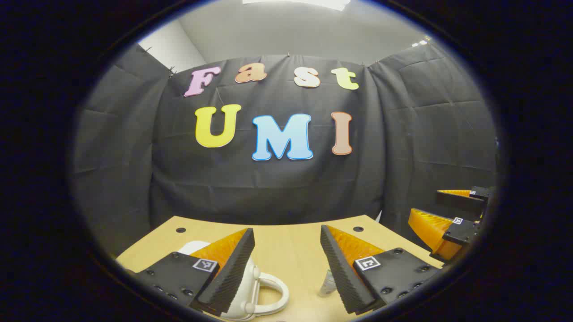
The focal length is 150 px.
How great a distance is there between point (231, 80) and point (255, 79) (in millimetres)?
146

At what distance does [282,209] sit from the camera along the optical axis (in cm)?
64.3

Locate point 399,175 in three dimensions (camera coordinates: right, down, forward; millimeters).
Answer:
(673, 79, 652)

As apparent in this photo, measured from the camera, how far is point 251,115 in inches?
25.29

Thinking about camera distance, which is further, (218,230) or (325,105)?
(325,105)

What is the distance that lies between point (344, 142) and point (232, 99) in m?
0.635

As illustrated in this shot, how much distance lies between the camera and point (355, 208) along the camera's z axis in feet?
2.202

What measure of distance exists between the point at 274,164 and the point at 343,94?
22.94 inches

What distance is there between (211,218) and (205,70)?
40.16 inches

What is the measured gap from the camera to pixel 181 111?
0.627 metres

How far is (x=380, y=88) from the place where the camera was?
2.203 feet

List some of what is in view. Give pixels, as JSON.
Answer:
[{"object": "light wooden table", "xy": [291, 250]}, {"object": "small clear bottle", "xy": [328, 284]}, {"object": "small white suitcase", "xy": [250, 286]}]

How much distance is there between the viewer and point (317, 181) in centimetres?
66.9

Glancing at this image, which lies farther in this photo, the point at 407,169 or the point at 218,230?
the point at 407,169

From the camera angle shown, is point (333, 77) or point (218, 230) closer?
point (218, 230)

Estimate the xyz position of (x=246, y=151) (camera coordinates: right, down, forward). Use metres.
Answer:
(-0.180, -0.062, 0.639)

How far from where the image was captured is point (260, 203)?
638mm

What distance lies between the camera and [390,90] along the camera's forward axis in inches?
24.75
